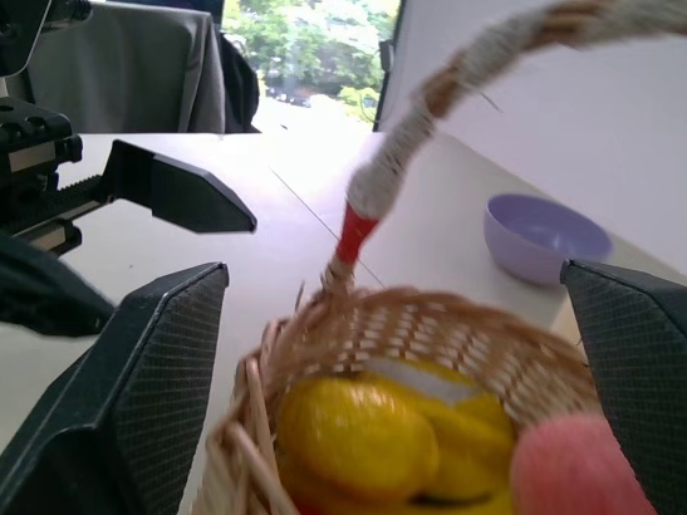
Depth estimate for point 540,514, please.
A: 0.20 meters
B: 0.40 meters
A: 0.20 meters
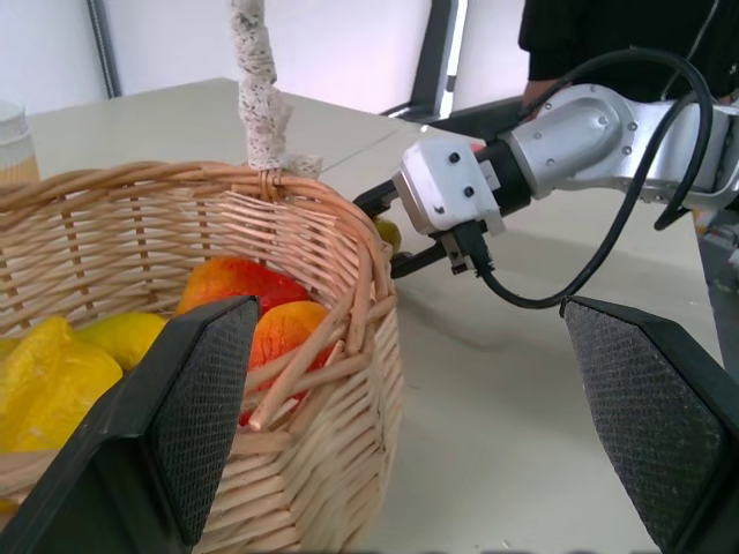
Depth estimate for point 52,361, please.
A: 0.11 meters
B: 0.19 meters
B: 0.19 meters
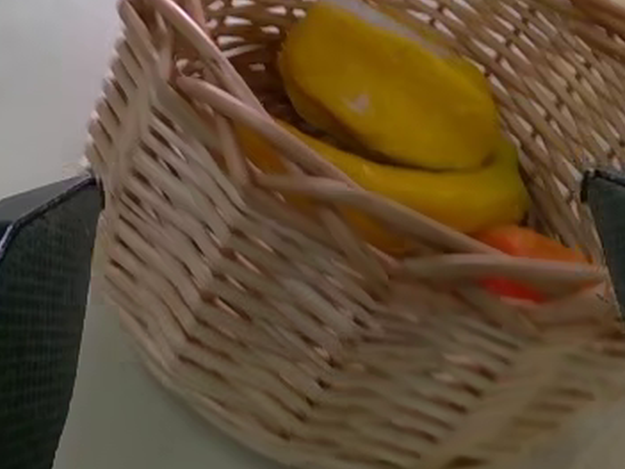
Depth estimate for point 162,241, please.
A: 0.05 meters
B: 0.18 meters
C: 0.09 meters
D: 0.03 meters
B: 0.18 meters
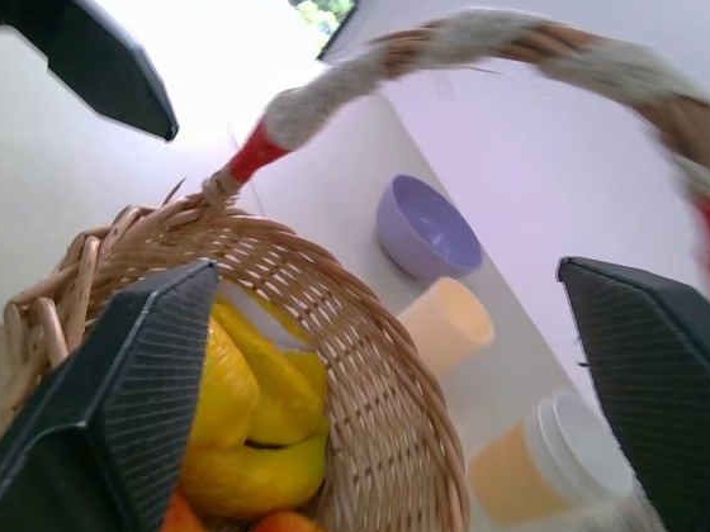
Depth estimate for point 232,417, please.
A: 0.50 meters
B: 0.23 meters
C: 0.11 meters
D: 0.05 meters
B: 0.23 meters
